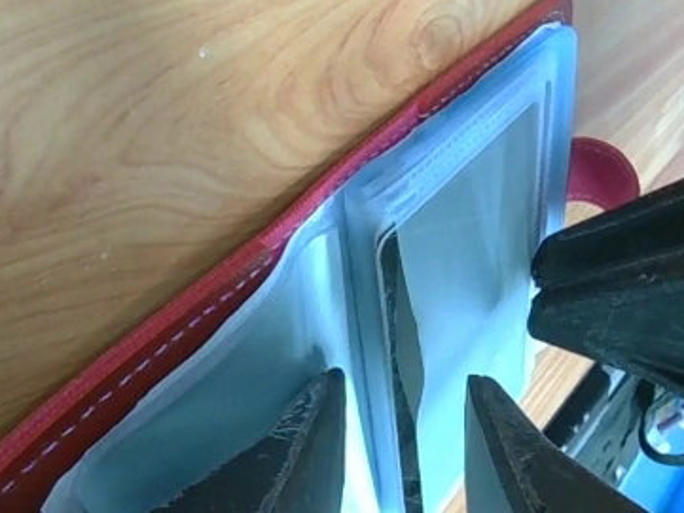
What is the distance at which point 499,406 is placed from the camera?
0.121 meters

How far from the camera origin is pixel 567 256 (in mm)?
182

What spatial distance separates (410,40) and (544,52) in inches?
1.63

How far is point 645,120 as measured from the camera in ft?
0.873

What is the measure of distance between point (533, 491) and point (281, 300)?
0.054 metres

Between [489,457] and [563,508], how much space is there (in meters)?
0.019

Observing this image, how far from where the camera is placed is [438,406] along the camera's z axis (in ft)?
0.565

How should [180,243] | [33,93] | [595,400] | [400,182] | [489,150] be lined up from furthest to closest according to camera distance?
1. [595,400]
2. [489,150]
3. [400,182]
4. [180,243]
5. [33,93]

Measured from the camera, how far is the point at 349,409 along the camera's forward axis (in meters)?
0.156

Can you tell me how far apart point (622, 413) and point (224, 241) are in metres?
0.330

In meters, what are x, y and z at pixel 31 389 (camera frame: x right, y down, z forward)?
(-0.037, 0.016, 0.100)

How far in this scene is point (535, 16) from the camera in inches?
6.65

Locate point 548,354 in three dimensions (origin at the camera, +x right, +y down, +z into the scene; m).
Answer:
(0.068, 0.033, 0.265)

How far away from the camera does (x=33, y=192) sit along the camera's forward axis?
0.092m

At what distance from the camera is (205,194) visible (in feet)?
0.370

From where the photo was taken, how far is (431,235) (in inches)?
5.82

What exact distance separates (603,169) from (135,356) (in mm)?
136

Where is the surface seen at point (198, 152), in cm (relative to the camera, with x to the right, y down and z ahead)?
(-1.8, -1.3, 10.9)

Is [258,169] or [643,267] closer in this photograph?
[258,169]

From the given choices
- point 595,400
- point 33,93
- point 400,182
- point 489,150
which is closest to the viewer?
point 33,93

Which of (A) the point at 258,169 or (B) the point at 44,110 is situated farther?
(A) the point at 258,169

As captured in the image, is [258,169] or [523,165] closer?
[258,169]

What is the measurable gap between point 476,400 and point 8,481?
0.066 m
